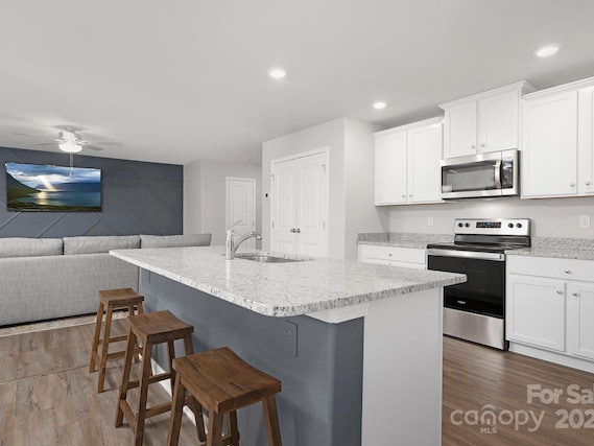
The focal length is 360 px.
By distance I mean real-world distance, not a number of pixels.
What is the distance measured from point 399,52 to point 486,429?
253cm

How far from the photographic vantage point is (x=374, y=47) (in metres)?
2.60

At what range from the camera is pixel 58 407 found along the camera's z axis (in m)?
2.23

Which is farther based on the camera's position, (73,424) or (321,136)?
(321,136)

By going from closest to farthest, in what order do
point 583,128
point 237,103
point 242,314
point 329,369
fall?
point 329,369, point 242,314, point 583,128, point 237,103

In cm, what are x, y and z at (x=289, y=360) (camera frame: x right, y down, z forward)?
(-3, 54, 140)

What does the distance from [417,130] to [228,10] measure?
2.59 metres

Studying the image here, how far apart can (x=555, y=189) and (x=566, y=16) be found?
4.59 feet

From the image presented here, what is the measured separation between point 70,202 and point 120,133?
254cm

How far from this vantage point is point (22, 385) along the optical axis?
2518 millimetres

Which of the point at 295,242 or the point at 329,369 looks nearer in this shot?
the point at 329,369

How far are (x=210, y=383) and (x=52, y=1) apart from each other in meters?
2.32

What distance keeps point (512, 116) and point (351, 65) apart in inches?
61.9

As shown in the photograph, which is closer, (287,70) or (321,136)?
(287,70)

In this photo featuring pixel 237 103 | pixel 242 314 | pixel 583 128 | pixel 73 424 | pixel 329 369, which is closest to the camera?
pixel 329 369

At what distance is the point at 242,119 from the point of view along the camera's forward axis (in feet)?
14.6

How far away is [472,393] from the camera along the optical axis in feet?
7.77

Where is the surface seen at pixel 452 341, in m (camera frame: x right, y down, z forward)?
(1.50, 1.14, 3.44)

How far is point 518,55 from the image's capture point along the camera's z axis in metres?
2.68

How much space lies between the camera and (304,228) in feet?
15.8

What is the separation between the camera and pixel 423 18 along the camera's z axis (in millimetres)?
2215

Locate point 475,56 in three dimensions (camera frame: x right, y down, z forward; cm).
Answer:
(135, -126, 270)

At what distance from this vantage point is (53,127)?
16.1ft
